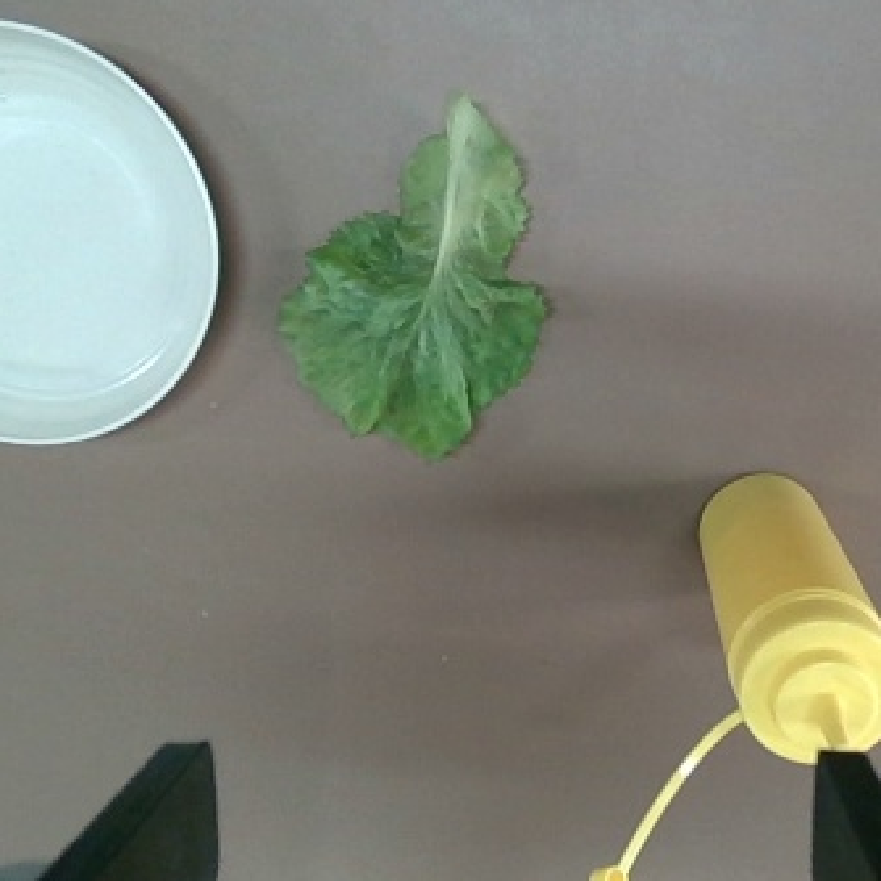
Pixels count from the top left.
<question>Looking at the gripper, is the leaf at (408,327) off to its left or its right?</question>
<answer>I'm going with left.</answer>
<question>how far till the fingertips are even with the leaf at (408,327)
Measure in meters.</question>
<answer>0.351 meters more.</answer>
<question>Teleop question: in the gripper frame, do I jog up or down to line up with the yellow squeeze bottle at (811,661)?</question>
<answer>Move the gripper down.</answer>
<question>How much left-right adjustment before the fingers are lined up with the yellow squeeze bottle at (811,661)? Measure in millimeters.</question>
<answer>It's 91 millimeters right.</answer>
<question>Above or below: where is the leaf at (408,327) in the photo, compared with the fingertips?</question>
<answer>In the photo, the leaf at (408,327) is above the fingertips.</answer>
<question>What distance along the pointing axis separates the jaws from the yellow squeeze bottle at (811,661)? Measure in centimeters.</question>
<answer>Approx. 19.7 centimeters.</answer>
